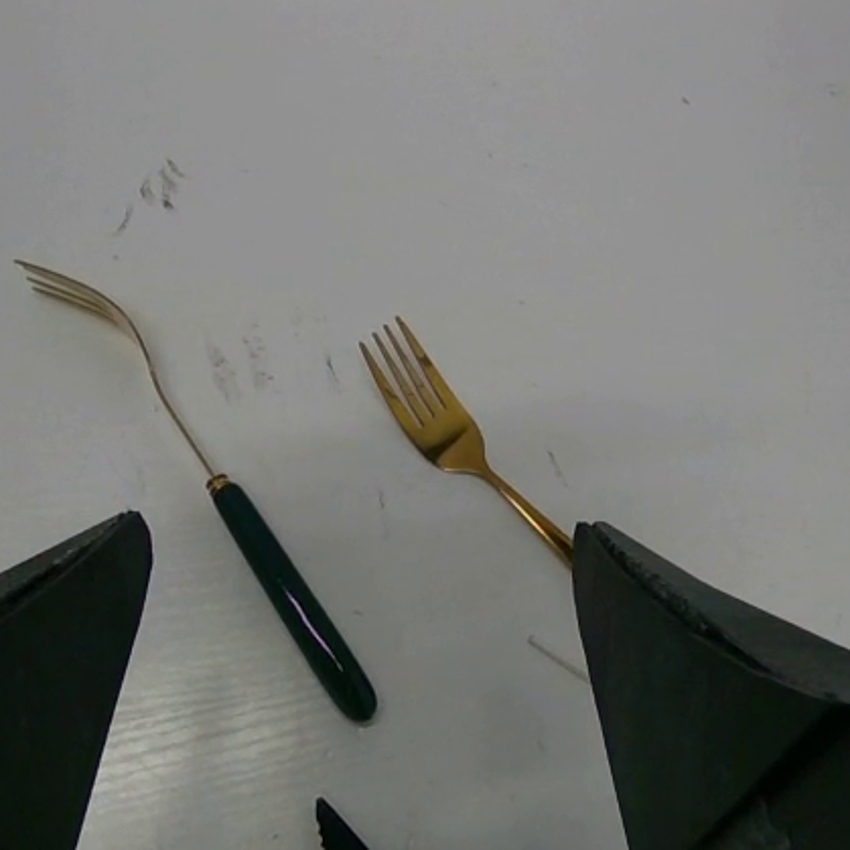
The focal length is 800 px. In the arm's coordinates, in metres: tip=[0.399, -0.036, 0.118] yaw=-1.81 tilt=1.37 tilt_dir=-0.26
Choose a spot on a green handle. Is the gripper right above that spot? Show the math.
Green handle: pixel (293, 607)
Where the gripper would land: (334, 654)
Offset right in the image ≈ -0.014 m
Offset up in the image ≈ 0.013 m
Image right, in the arm's axes = (cos(yaw), sin(yaw)) = (cos(-1.81), sin(-1.81)) = (-0.237, -0.972)
Image up, in the arm's axes = (-sin(yaw), cos(yaw)) = (0.972, -0.237)
Move = offset right · image right + offset up · image up = -0.014 · (-0.237, -0.972) + 0.013 · (0.972, -0.237) = (0.016, 0.011) m
Goal = tip + move = (0.399, -0.036) + (0.016, 0.011) = (0.415, -0.025) m
Distance to move = √(0.016² + 0.011²) = 0.019 m
Lined up (within 0.02 m)? 0.019 < 0.02, so yes
